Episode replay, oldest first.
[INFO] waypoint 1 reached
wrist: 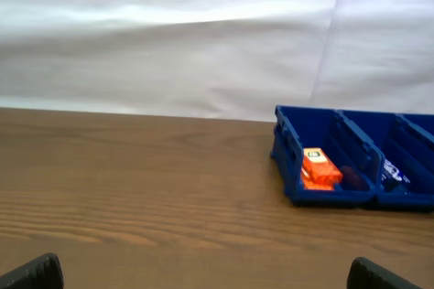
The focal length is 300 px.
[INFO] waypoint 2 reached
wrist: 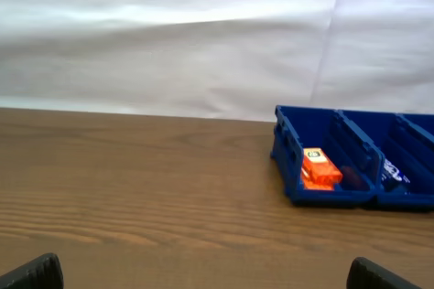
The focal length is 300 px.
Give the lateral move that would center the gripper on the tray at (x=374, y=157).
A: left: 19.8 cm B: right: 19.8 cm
B
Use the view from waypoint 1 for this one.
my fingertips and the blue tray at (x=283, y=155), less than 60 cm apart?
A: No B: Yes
B
